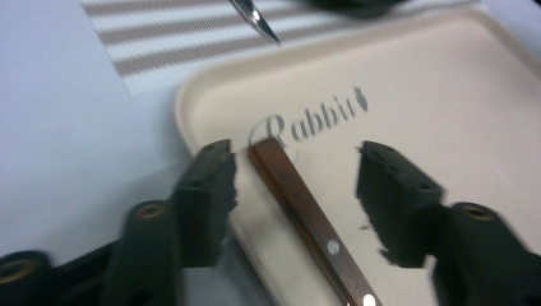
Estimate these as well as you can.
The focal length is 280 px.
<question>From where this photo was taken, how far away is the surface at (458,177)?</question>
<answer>18.9 centimetres.</answer>
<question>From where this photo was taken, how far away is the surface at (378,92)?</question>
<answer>20.3 centimetres.</answer>
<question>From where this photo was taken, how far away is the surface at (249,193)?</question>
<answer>13.5 centimetres.</answer>
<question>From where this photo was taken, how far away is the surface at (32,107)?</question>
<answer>12.4 centimetres.</answer>
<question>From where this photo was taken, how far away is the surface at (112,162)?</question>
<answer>12.4 centimetres.</answer>
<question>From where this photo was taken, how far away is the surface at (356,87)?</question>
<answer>19.7 centimetres.</answer>
